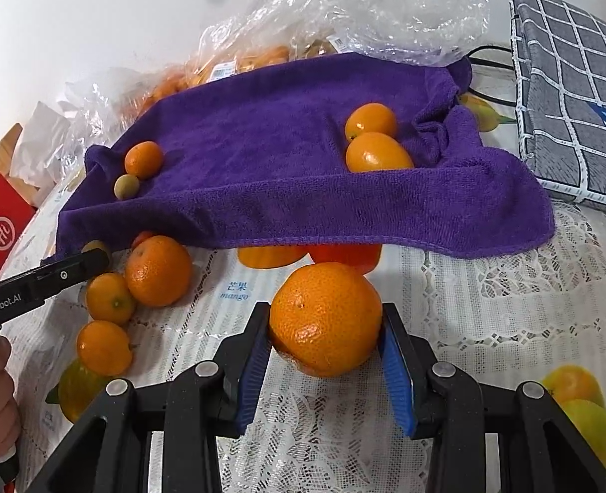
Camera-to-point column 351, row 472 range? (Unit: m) 0.09 meters.
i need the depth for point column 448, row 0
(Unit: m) 0.19 meters.
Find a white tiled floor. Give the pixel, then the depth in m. I'd need a view that shows the white tiled floor, and this one doesn't.
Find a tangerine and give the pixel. column 325, row 318
